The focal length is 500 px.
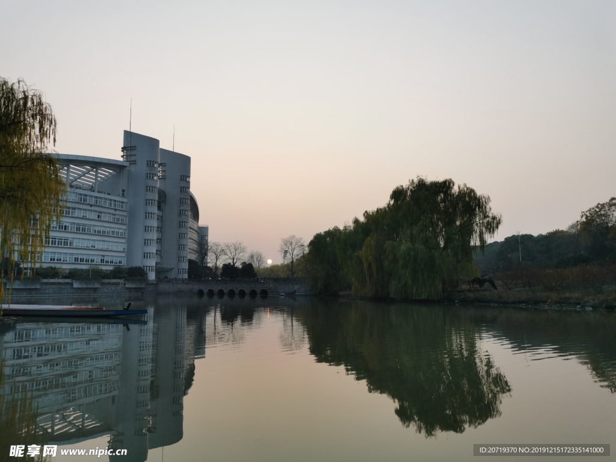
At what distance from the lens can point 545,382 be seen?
12.5 metres

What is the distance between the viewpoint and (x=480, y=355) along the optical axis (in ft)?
53.9

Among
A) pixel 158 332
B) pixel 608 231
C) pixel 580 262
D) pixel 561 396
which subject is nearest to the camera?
pixel 561 396

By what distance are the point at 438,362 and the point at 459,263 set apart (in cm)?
2829

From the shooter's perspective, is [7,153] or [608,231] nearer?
[7,153]

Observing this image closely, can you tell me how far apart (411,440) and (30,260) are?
13450 millimetres

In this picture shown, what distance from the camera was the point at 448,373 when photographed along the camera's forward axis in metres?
13.5

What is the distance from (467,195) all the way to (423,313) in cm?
1474

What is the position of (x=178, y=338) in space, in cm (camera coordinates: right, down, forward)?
(-585, 487, 2253)

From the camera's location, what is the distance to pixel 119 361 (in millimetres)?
15805

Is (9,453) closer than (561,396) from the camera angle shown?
Yes

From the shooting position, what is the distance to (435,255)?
4091cm

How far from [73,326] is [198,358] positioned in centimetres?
1320

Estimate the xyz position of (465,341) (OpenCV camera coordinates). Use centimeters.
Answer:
(619, 436, 1953)

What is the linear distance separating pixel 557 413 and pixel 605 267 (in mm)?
36191

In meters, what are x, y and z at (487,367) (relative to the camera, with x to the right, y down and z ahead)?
(5.21, 3.96, 14.42)

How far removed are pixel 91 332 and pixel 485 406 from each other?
64.9 feet

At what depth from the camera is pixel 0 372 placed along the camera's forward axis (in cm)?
1368

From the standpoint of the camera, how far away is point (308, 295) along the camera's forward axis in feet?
250

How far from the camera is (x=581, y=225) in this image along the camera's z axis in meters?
65.0

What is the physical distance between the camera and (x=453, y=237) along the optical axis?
1662 inches

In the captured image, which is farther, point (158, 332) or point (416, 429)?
point (158, 332)

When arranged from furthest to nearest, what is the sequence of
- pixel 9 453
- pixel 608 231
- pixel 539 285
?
pixel 608 231 > pixel 539 285 > pixel 9 453
